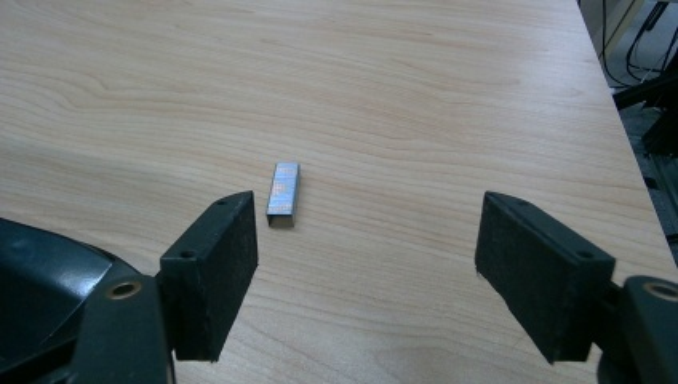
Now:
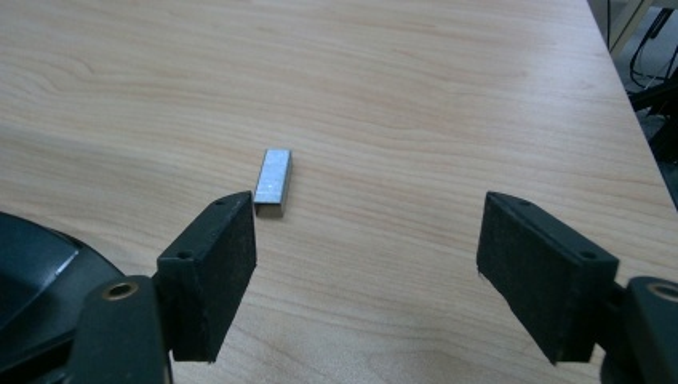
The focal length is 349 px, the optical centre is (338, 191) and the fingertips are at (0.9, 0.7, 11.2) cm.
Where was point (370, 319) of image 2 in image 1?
[376, 319]
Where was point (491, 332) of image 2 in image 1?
[486, 329]
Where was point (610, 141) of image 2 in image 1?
[596, 147]
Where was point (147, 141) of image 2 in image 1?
[164, 156]
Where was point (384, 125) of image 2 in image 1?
[385, 136]
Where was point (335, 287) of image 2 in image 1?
[343, 291]
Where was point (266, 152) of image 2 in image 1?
[276, 165]
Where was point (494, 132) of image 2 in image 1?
[489, 140]
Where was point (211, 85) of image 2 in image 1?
[220, 99]
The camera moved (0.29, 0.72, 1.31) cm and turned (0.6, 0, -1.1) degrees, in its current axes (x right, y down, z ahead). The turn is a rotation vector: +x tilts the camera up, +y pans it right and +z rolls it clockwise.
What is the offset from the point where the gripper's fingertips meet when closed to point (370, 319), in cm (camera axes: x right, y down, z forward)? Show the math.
Match in image 1: (376, 319)
Lens distortion: small
Corrected for the turn = (376, 319) rotated by (-0.6, 0, 1.1) degrees = (374, 324)
Shift in y = 324 - 319 = 5 px, too small to triangulate
Depth ≈ 12.5 cm
Right of the camera = (x - centre x) · depth / focal length = (370 - 338) · 12.5 / 349 = 1.1 cm
Down from the camera = (y - centre y) · depth / focal length = (319 - 191) · 12.5 / 349 = 4.6 cm
Offset = (right, down, depth) - fingertips = (1.1, 4.6, 12.5) - (0.9, 0.7, 11.2) = (0.2, 3.9, 1.3) cm
Would closing now pinch that exact spot? no
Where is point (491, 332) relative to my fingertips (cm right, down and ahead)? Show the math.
Match in image 1: (486, 329)
Lens distortion: small
Corrected for the turn = (486, 329) rotated by (-0.6, 0, 1.1) degrees = (484, 336)
Shift in x = 484 - 491 = -7 px, too small to triangulate
Depth ≈ 12.2 cm
Right of the camera = (x - centre x) · depth / focal length = (491 - 338) · 12.2 / 349 = 5.3 cm
Down from the camera = (y - centre y) · depth / focal length = (332 - 191) · 12.2 / 349 = 4.9 cm
Offset = (right, down, depth) - fingertips = (5.3, 4.9, 12.2) - (0.9, 0.7, 11.2) = (4.4, 4.2, 1.0) cm
Would closing now pinch that exact spot? no
